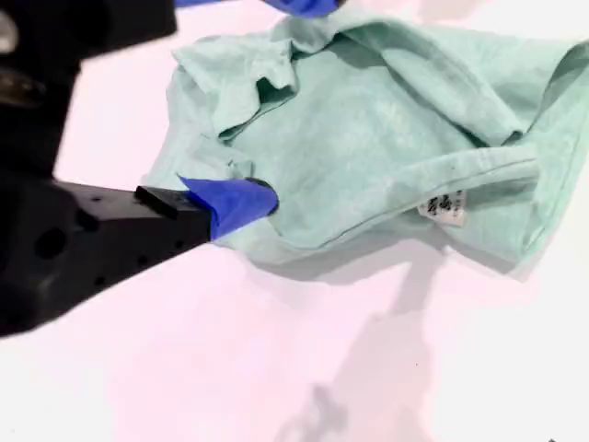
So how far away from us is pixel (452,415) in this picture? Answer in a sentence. In this image, the depth of pixel (452,415) is roughly 177 millimetres.
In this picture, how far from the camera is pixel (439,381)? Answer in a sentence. The distance from the camera to pixel (439,381) comes out to 181 millimetres.
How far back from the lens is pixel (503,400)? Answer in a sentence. The distance between the lens and pixel (503,400) is 165 millimetres.
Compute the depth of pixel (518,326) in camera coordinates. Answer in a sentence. The camera is separated from pixel (518,326) by 164 millimetres.
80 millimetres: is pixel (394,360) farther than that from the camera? yes
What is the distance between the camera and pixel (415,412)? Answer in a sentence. From the viewpoint of this photo, pixel (415,412) is 187 millimetres away.
